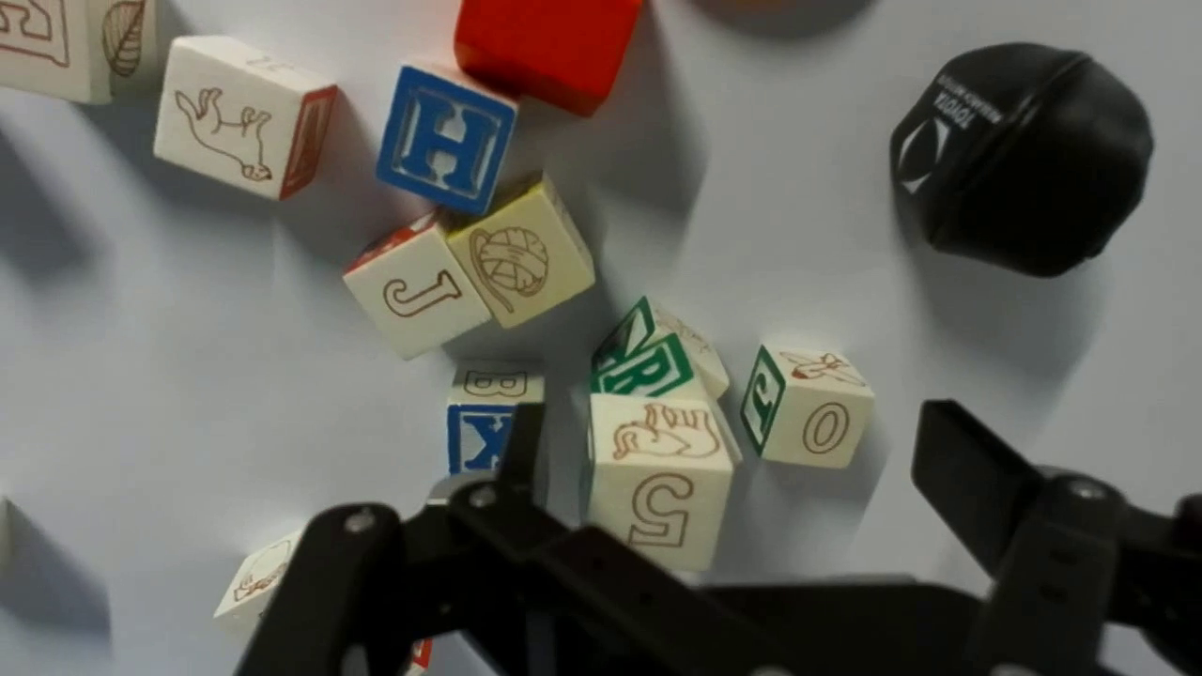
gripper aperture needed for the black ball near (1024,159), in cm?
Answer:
It measures about 6.1 centimetres.
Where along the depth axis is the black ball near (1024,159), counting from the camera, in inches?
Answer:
Around 6.5 inches.
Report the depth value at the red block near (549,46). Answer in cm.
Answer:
16.1 centimetres, roughly.
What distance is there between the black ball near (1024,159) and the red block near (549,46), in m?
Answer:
Around 0.116 metres, point to point.
